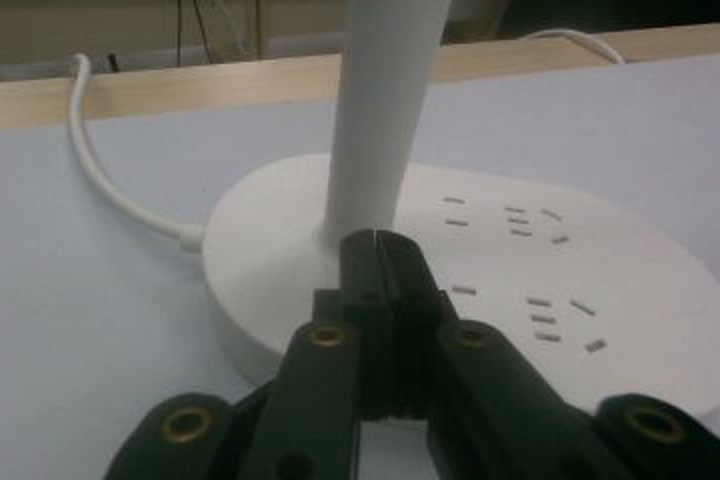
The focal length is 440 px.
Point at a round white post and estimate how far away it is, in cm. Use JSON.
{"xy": [395, 27], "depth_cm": 9.2}
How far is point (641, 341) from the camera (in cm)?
13.1
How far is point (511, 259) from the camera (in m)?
0.149
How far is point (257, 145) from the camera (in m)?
0.232
